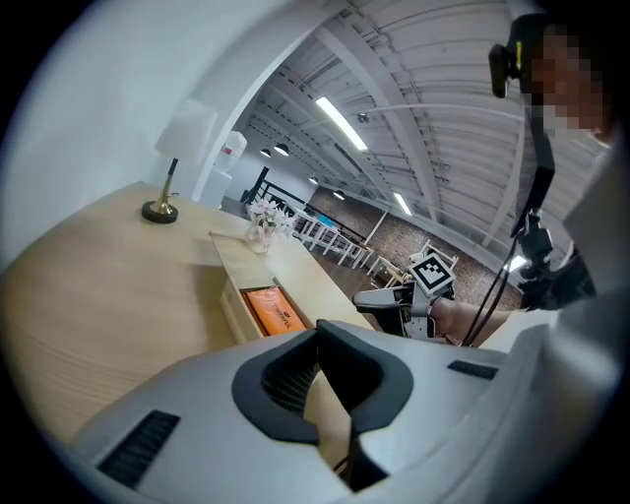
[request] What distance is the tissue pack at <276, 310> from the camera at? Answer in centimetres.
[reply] Around 25.2 centimetres.
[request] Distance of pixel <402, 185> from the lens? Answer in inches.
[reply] Around 141.3 inches.
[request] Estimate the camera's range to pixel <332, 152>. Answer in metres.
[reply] Around 3.984 metres.
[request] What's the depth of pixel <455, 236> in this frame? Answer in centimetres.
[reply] Around 347.1 centimetres.
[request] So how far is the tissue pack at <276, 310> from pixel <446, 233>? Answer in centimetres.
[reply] Around 526.2 centimetres.
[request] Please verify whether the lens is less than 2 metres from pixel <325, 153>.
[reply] No.
